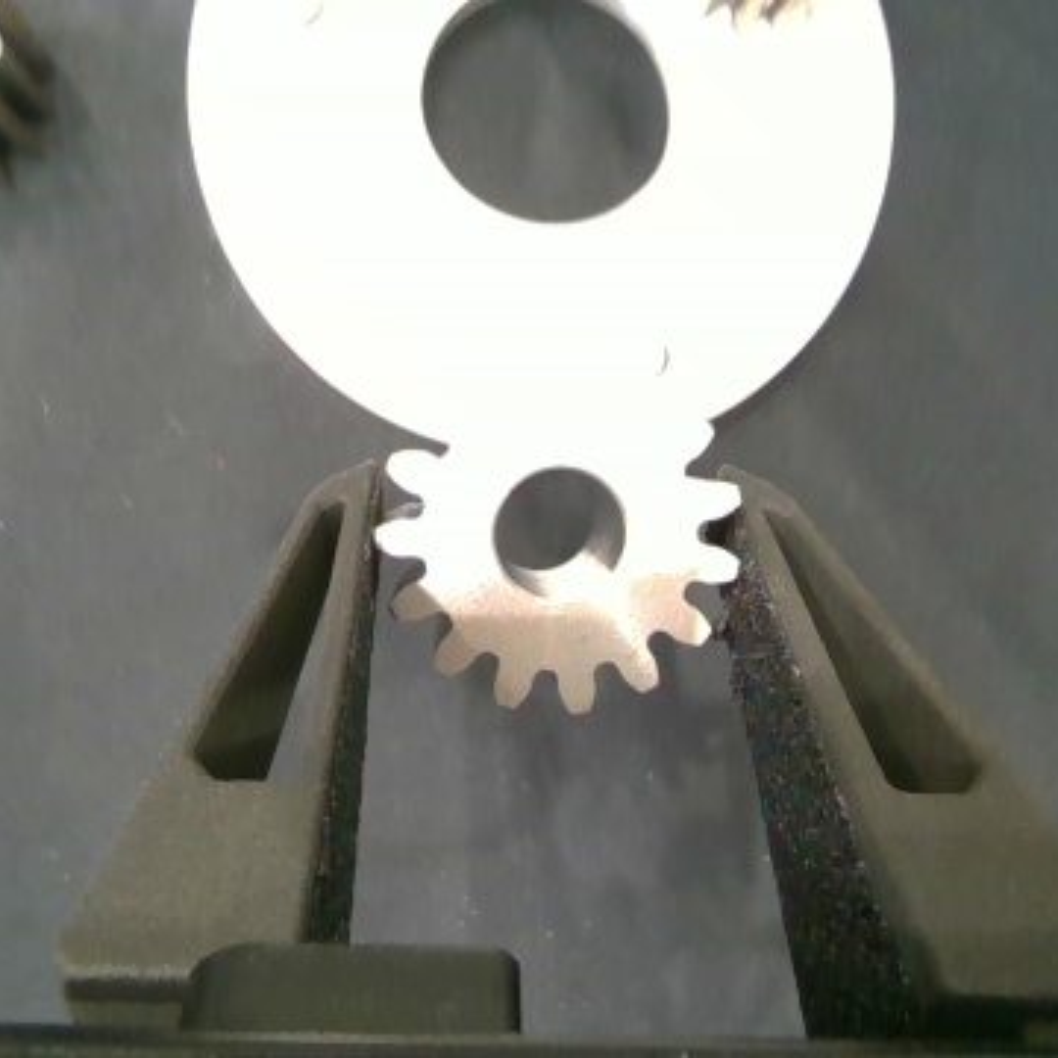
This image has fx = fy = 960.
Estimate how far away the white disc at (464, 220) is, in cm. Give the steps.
Actual size ≈ 13.3 cm
Edges: (213, 220), (874, 220)
Size in pixels = 874 - 213 = 661 px
Distance = focal length * actual size / size in pixels = 960 * 13.3 / 661 = 19.3 cm
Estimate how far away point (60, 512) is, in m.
0.19
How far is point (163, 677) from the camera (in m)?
0.19
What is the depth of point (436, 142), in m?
0.19
